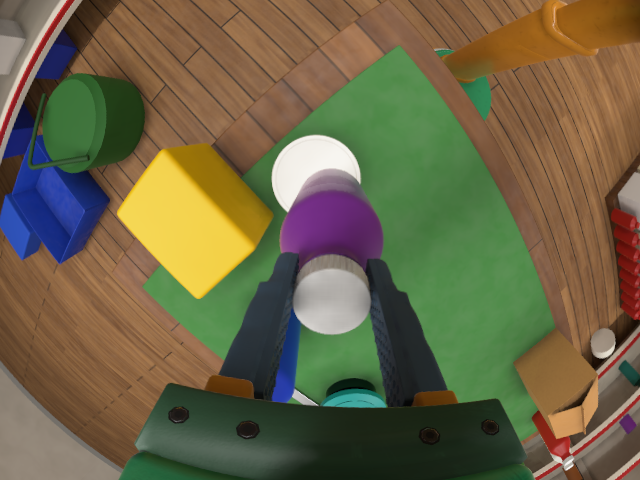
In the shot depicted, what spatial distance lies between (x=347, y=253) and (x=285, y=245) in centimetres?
5.4

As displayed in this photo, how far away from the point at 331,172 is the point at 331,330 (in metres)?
0.185

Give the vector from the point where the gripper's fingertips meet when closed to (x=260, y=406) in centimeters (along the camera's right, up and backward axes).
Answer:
(-2.0, -1.9, 11.3)

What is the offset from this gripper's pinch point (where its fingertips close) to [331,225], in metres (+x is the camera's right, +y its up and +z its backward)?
(0.000, 0.025, -0.007)

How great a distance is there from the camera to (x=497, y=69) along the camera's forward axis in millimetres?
662

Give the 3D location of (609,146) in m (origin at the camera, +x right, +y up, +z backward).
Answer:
(1.807, 0.584, -1.126)

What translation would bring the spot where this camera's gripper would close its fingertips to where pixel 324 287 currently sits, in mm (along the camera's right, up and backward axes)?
(-5, -5, 35)

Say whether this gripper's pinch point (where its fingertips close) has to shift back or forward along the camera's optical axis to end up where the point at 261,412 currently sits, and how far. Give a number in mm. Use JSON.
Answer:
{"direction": "back", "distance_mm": 114}

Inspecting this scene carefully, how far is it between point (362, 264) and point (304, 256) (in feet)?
0.114

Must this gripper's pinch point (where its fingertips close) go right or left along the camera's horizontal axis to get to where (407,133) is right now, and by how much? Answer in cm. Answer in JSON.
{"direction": "right", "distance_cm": 13.9}

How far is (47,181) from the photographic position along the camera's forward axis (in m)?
1.232

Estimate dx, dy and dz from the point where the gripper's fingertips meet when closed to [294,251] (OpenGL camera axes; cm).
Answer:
(-2.3, 0.9, -1.6)

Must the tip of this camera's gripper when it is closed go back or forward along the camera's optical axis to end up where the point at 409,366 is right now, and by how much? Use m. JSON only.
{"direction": "back", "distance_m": 0.085}

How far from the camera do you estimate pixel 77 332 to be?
164.7 cm

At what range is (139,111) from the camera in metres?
1.090

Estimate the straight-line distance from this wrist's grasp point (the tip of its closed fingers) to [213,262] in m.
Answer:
0.251

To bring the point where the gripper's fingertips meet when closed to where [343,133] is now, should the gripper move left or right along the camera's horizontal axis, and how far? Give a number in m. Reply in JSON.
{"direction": "right", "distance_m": 0.031}

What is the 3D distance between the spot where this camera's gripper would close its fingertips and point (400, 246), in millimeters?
384

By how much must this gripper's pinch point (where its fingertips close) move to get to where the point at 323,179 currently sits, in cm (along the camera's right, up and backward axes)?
(-0.4, 6.9, -8.2)

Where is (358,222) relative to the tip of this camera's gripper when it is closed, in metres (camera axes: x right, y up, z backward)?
(0.017, 0.027, -0.015)
